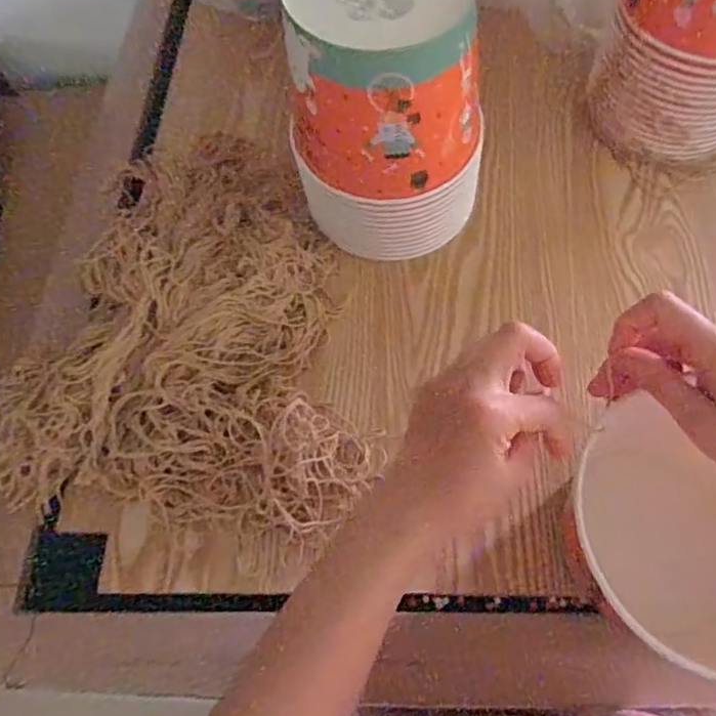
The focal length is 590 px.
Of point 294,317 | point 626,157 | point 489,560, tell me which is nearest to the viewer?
point 489,560

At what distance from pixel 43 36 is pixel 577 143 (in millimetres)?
962

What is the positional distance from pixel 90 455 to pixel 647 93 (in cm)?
55.5

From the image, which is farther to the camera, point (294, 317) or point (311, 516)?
point (294, 317)

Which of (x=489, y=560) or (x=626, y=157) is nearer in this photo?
(x=489, y=560)

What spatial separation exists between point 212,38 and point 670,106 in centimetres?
49.0

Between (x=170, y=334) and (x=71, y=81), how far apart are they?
0.884m

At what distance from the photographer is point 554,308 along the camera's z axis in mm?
506

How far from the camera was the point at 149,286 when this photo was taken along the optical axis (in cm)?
47.4

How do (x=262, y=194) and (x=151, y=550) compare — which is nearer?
(x=151, y=550)

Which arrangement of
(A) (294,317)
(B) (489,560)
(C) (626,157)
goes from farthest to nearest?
(C) (626,157)
(A) (294,317)
(B) (489,560)

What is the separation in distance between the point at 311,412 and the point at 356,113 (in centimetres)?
23.0

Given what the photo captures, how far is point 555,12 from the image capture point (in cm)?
59.4

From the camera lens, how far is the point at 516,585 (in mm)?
439

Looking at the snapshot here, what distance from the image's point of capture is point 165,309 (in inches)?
18.75

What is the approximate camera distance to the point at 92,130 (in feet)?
3.822

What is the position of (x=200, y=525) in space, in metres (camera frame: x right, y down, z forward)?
(-0.117, 0.125, 0.470)

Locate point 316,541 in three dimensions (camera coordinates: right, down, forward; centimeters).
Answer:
(-3.0, 13.7, 45.9)

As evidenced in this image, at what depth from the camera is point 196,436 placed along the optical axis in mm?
461

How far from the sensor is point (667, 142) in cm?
52.4

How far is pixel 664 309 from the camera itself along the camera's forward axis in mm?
294

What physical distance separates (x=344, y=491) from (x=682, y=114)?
0.446 metres

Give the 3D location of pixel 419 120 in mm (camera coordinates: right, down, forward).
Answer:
(43, -165, 395)
